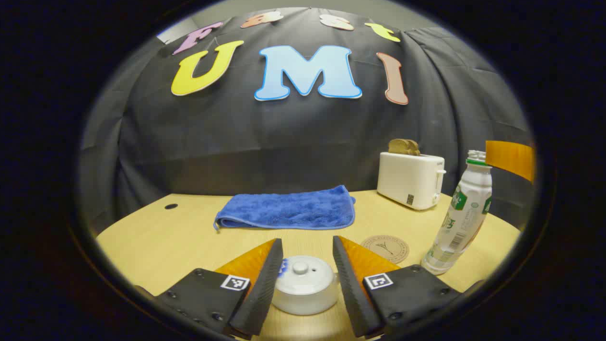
[request] Estimate depth: the surface at x=418, y=144. Measure in centimeters.
[reply] 55.7 centimetres.
[request] Would you say the surface at x=330, y=162 sits under 26 centimetres away from the camera?
[reply] No.
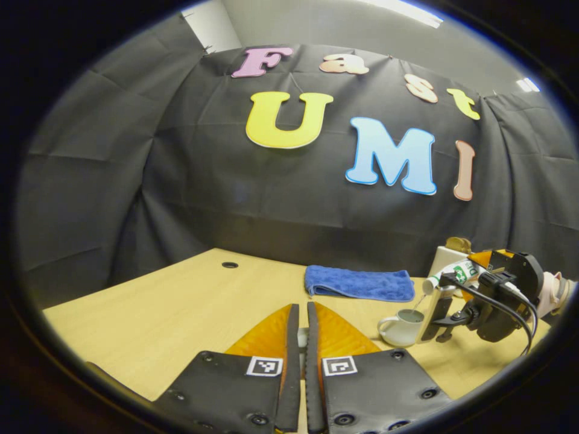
[request] Estimate depth: the surface at x=289, y=129. Measure in centimeters.
[reply] 69.3 centimetres.
[request] Would you say the surface at x=386, y=275 sits under 40 centimetres away from the camera?
[reply] No.
